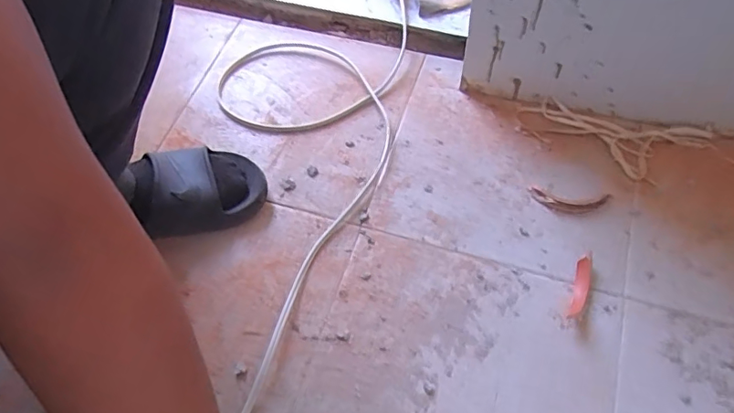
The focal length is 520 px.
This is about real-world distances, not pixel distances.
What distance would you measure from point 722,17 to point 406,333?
0.468 meters

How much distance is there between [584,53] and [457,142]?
183 millimetres

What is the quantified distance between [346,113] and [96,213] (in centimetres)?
48.1

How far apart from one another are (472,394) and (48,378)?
0.377 meters

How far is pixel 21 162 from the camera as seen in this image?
23.1cm

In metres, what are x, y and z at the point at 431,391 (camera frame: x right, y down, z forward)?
(0.065, 0.186, 0.520)

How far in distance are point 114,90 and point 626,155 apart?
582 mm

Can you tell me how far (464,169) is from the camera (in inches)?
25.83

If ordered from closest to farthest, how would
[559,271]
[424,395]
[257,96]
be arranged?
1. [424,395]
2. [559,271]
3. [257,96]

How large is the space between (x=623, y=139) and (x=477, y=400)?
0.382 metres

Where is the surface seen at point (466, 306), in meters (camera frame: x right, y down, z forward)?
(0.108, 0.109, 0.564)

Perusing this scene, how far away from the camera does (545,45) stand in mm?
622

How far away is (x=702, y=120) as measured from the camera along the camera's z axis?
649 millimetres

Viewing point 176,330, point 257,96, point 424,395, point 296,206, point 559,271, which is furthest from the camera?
point 257,96

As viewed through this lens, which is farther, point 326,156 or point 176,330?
point 326,156

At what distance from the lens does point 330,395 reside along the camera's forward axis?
0.522 metres

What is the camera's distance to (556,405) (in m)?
0.508

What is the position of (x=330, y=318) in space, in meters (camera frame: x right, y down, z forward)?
(-0.039, 0.122, 0.564)

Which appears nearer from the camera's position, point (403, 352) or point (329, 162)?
point (403, 352)

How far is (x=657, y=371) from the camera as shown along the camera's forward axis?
523mm

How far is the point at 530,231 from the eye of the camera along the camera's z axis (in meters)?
0.606

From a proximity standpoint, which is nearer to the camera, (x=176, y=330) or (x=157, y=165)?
(x=176, y=330)

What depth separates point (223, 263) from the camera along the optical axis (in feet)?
1.996
